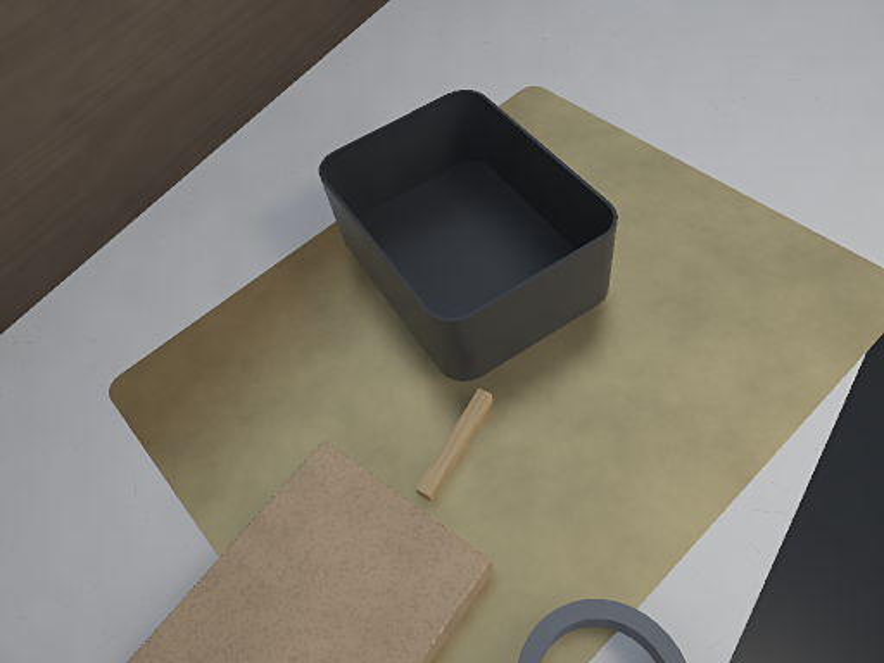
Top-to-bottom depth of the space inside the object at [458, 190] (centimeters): 7.8
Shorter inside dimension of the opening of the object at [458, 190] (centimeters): 15.5
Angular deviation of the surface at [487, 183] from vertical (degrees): 90
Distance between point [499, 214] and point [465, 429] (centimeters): 21.8
